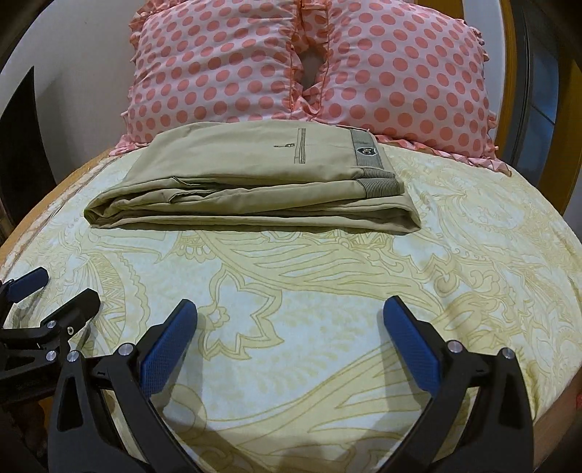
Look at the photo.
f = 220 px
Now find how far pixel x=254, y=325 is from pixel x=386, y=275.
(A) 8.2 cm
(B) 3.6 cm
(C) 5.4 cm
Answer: (A) 8.2 cm
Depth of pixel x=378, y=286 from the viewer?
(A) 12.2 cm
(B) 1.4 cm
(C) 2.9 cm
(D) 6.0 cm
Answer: (A) 12.2 cm
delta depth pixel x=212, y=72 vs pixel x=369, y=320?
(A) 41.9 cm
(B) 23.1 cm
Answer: (B) 23.1 cm
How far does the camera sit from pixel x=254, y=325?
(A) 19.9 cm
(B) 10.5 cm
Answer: (B) 10.5 cm
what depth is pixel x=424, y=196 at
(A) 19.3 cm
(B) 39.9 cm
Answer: (A) 19.3 cm
